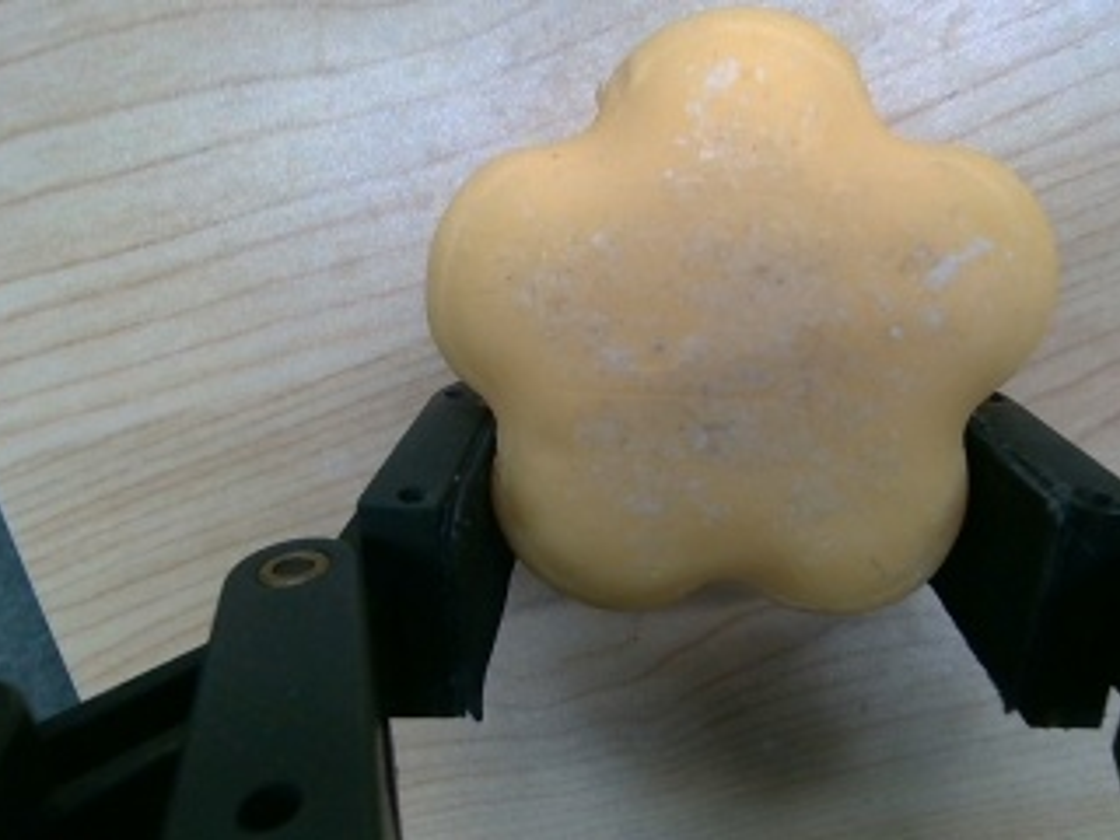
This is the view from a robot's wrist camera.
Query: How wide does the orange flower-shaped soap measure, in inches?
Result: 2.3
Query: Please tell me the depth of the orange flower-shaped soap as seen from the camera. Use inches.
Result: 2.8
